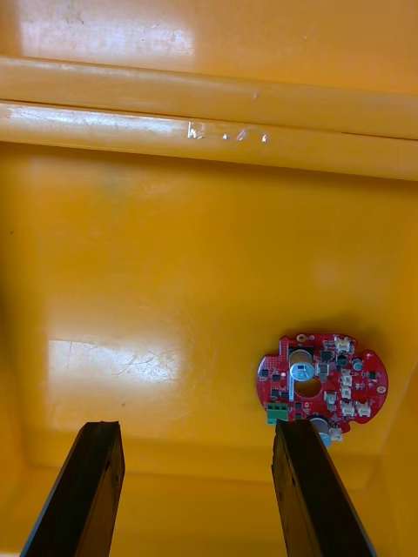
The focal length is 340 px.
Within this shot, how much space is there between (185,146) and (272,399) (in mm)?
197

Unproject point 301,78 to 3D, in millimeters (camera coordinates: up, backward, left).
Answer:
(104, -184, -55)

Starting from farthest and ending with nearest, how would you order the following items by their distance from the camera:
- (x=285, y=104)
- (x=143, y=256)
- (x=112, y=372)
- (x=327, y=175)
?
(x=112, y=372), (x=143, y=256), (x=327, y=175), (x=285, y=104)

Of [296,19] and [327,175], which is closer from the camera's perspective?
[296,19]

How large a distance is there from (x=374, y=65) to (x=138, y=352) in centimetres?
22.9

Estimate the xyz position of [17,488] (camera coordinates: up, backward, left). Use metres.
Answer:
(-0.178, -0.275, 0.149)

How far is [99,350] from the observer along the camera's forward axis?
0.25m

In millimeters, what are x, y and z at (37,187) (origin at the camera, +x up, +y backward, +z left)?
(50, -207, 100)

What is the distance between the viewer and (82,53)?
0.18 meters

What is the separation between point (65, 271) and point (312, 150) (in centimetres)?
16.9

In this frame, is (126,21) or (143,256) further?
(143,256)

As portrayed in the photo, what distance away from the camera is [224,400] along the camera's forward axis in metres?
0.26

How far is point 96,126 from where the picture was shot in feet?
0.45

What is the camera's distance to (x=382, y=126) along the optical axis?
133 mm

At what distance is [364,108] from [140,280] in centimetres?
15.8

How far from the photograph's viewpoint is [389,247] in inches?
8.56

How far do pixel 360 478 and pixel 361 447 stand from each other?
3.5 cm

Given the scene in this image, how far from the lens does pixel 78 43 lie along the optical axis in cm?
18.0

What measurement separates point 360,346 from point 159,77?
0.712ft

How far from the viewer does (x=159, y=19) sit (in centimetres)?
17.5

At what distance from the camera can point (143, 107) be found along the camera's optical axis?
0.13 metres

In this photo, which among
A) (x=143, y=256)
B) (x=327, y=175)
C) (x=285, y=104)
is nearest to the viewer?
(x=285, y=104)

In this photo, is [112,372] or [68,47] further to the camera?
[112,372]
